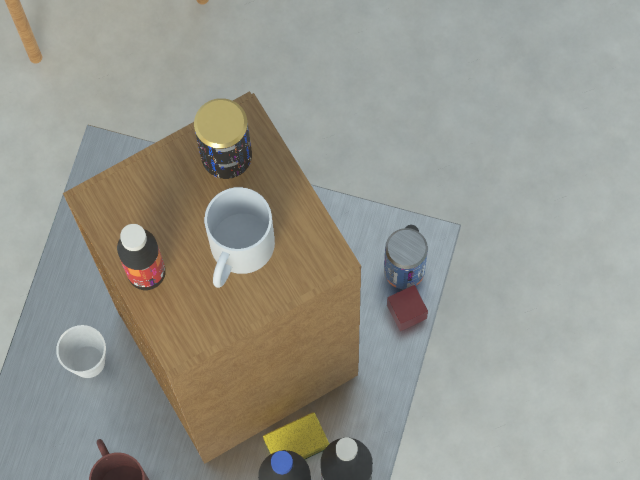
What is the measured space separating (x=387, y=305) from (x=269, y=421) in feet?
0.88

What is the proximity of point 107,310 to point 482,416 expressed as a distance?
1014mm

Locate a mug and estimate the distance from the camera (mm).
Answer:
[116, 466], 2782 mm

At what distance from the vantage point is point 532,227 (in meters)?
3.71

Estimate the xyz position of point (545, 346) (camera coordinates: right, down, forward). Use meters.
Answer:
(0.457, 0.216, 3.637)

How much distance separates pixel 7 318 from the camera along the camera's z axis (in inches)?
144.51

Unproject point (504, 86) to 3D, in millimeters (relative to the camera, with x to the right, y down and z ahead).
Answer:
(392, -326, 3809)

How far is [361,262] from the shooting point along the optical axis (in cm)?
288.7

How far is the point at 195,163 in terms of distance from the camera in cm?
232.5

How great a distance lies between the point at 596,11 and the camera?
385.8 centimetres

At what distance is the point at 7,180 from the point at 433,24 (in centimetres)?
96.5

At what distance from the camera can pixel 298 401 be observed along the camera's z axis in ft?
9.06

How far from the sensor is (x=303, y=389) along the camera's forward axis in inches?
106.61

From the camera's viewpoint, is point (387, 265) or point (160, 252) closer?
point (160, 252)

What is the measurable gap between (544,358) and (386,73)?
69.8 centimetres

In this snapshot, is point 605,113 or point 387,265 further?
point 605,113

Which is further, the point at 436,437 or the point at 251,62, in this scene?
the point at 251,62

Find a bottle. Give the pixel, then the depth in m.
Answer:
(141, 257), 2.162 m

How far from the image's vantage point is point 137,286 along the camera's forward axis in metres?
2.26
